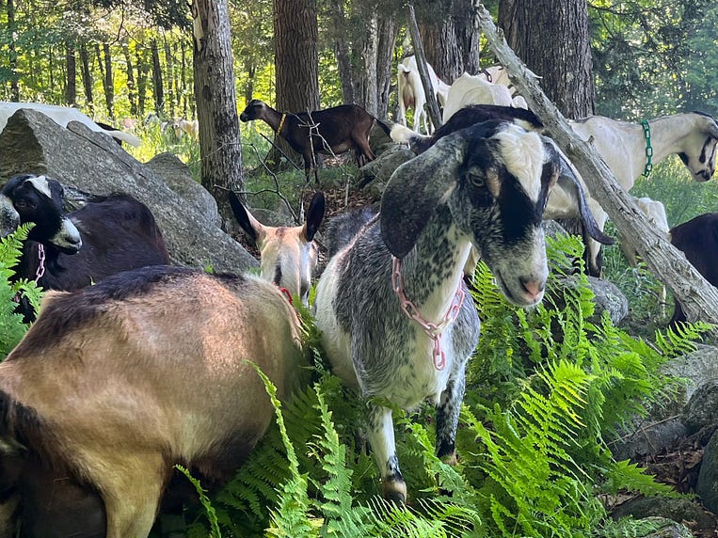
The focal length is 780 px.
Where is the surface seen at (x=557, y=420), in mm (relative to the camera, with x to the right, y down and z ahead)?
(825, 632, 3149)

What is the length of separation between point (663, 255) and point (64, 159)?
16.4 ft

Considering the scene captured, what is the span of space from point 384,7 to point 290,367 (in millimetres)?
9439

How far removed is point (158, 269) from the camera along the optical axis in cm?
321

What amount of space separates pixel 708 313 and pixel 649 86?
11.3 m

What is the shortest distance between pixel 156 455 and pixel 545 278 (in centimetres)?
153

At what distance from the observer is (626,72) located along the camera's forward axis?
1323cm

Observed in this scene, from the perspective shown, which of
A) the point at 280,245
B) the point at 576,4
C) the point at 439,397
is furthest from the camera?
the point at 576,4

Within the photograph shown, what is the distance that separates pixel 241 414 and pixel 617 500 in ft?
6.95

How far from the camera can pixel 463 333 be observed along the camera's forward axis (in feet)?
11.6

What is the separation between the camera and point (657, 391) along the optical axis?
386 cm

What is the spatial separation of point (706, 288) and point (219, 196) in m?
5.61

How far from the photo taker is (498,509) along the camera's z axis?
10.1ft

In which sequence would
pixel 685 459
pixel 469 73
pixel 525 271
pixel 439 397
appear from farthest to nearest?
pixel 469 73 → pixel 685 459 → pixel 439 397 → pixel 525 271

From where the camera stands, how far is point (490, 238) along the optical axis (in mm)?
2959

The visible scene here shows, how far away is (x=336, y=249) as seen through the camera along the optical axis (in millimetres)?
5136

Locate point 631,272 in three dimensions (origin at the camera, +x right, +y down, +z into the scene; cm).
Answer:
(260, 4, 727)

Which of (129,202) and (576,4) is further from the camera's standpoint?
(576,4)

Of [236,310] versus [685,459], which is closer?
[236,310]

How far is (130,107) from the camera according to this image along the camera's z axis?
117ft

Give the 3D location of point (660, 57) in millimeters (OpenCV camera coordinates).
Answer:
(5220, -3636, 13473)

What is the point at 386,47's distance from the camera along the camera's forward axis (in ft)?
59.7
